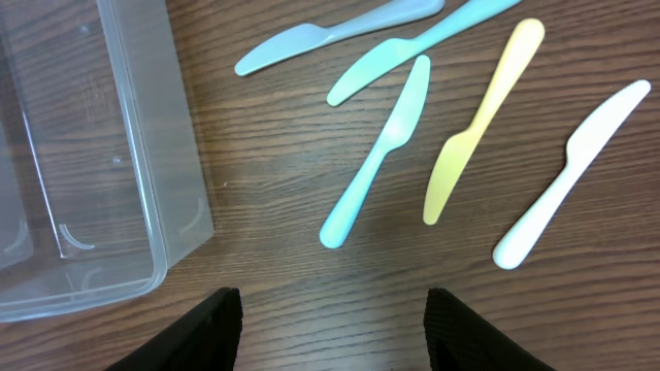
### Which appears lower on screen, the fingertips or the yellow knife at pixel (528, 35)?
The fingertips

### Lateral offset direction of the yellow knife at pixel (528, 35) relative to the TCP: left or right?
Right

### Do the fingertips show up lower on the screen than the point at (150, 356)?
No

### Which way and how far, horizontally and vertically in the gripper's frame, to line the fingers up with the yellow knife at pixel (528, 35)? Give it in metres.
Right: 0.150 metres and up: 0.069 metres

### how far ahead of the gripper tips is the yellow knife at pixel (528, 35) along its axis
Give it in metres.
0.203 metres

